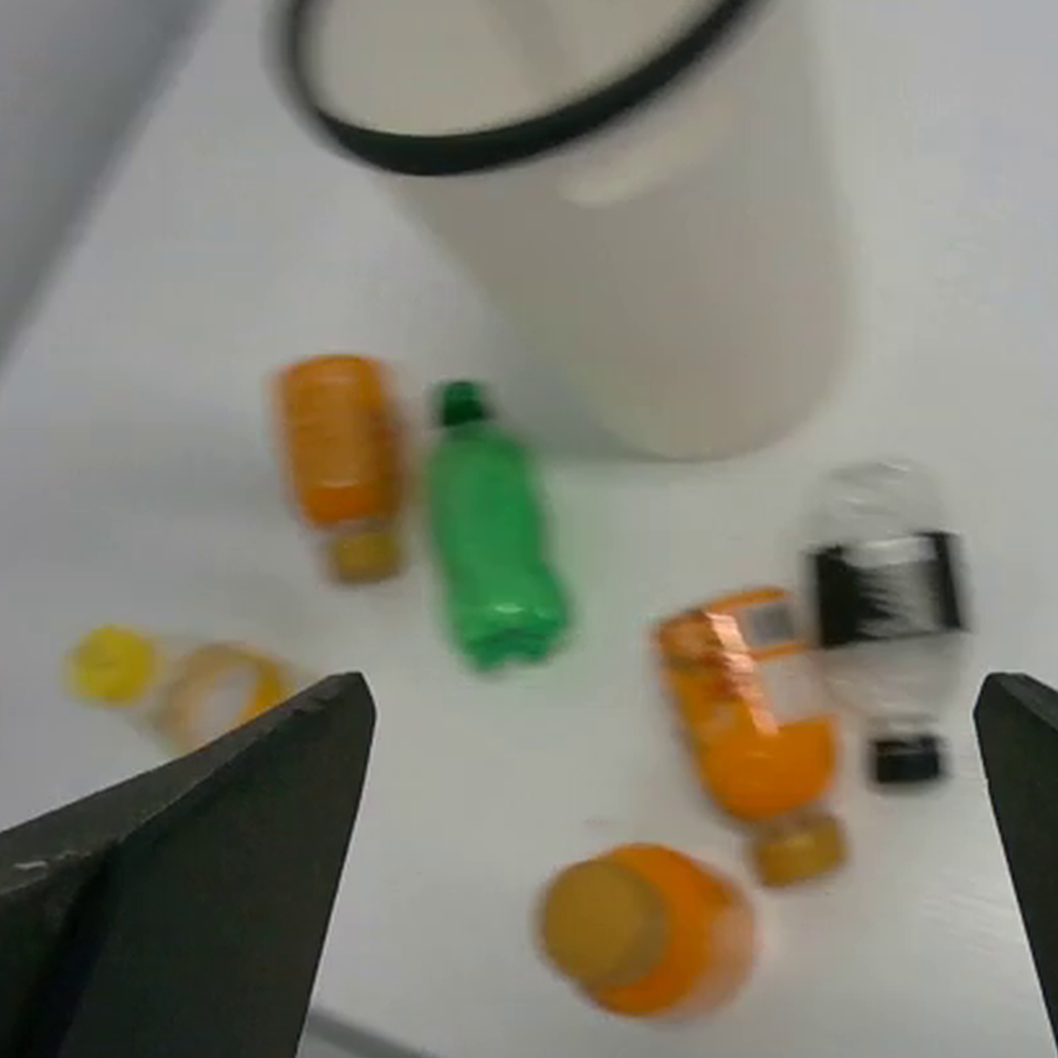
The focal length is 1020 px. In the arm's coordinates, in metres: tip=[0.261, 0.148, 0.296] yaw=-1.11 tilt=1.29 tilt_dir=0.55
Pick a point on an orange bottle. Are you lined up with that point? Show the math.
Orange bottle: pixel (645, 924)
Going straight down, the gripper lands at: (904, 897)
Gap right in the picture ≈ -0.074 m
Gap up in the picture ≈ -0.016 m
Picture right, in the arm's axes = (cos(yaw), sin(yaw)) = (cos(-1.11), sin(-1.11)) = (0.445, -0.896)
Picture up, in the arm's axes = (-sin(yaw), cos(yaw)) = (0.896, 0.445)
Move = gap right × picture right + gap up × picture up = -0.074 × (0.445, -0.896) + (-0.016) × (0.896, 0.445) = (-0.047, 0.059) m
Goal = tip + move = (0.261, 0.148) + (-0.047, 0.059) = (0.214, 0.207) m
Length of the move = √((-0.047)² + 0.059²) = 0.075 m
Lined up (within 0.02 m)? 0.075 ≥ 0.02, so no
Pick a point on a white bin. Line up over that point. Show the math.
White bin: pixel (580, 63)
Going straight down, the gripper lands at: (904, 897)
Gap right in the picture ≈ -0.099 m
Gap up in the picture ≈ 0.366 m
Picture right, in the arm's axes = (cos(yaw), sin(yaw)) = (cos(-1.11), sin(-1.11)) = (0.445, -0.896)
Picture up, in the arm's axes = (-sin(yaw), cos(yaw)) = (0.896, 0.445)
Move = gap right × picture right + gap up × picture up = -0.099 × (0.445, -0.896) + 0.366 × (0.896, 0.445) = (0.284, 0.252) m
Goal = tip + move = (0.261, 0.148) + (0.284, 0.252) = (0.545, 0.400) m
Length of the move = √(0.284² + 0.252²) = 0.380 m
Lined up to begin with (within 0.02 m)? 0.380 ≥ 0.02, so no
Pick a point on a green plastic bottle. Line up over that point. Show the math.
Green plastic bottle: pixel (505, 601)
Going straight down, the gripper lands at: (904, 897)
Gap right in the picture ≈ -0.165 m
Gap up in the picture ≈ 0.133 m
Picture right, in the arm's axes = (cos(yaw), sin(yaw)) = (cos(-1.11), sin(-1.11)) = (0.445, -0.896)
Picture up, in the arm's axes = (-sin(yaw), cos(yaw)) = (0.896, 0.445)
Move = gap right × picture right + gap up × picture up = -0.165 × (0.445, -0.896) + 0.133 × (0.896, 0.445) = (0.046, 0.207) m
Goal = tip + move = (0.261, 0.148) + (0.046, 0.207) = (0.307, 0.355) m
Length of the move = √(0.046² + 0.207²) = 0.212 m
Lined up to begin with (within 0.02 m)? 0.212 ≥ 0.02, so no
